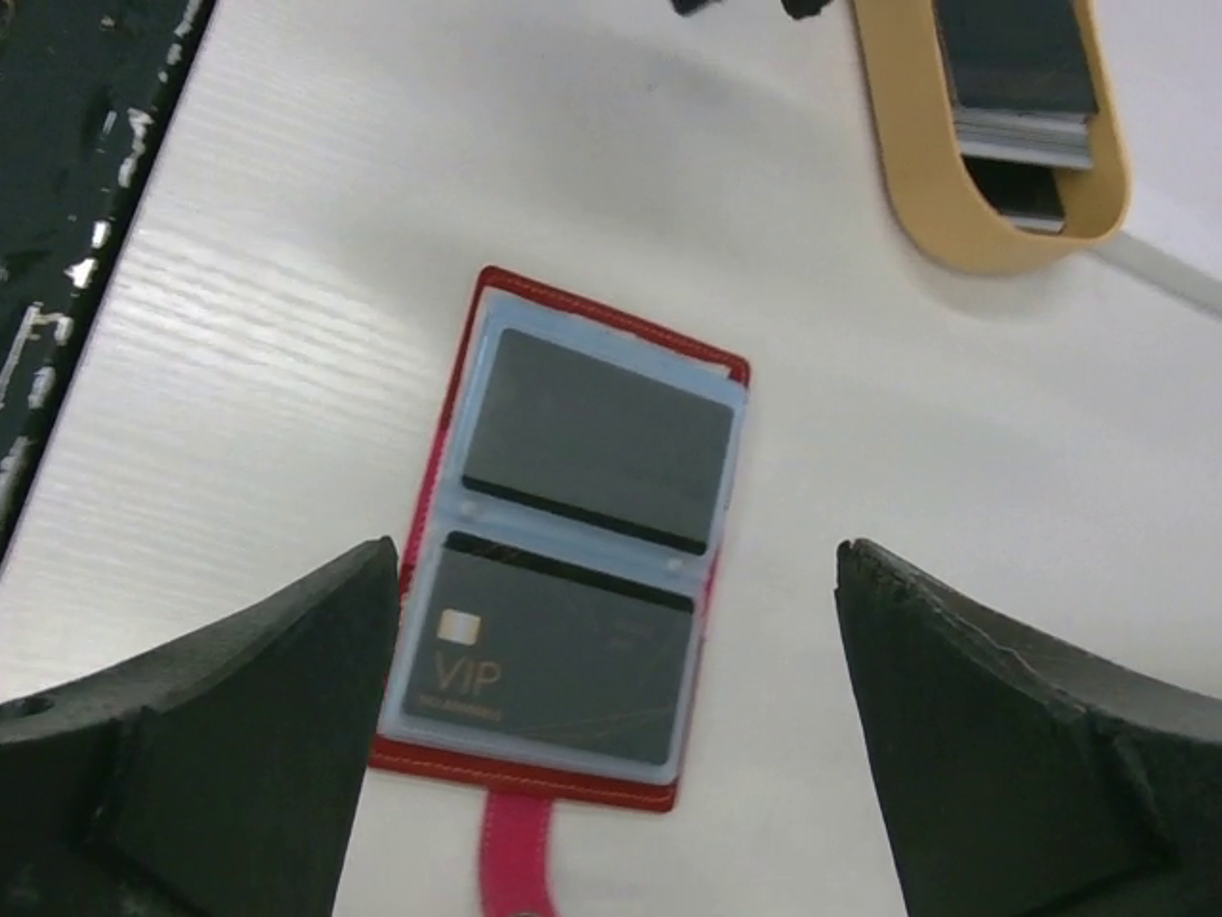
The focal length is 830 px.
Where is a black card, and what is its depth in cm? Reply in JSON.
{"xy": [552, 650], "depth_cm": 25.1}
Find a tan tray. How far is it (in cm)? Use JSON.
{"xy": [963, 234], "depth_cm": 32.6}
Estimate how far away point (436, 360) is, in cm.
26.3
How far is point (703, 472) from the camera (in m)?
0.283
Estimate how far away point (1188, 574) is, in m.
0.386
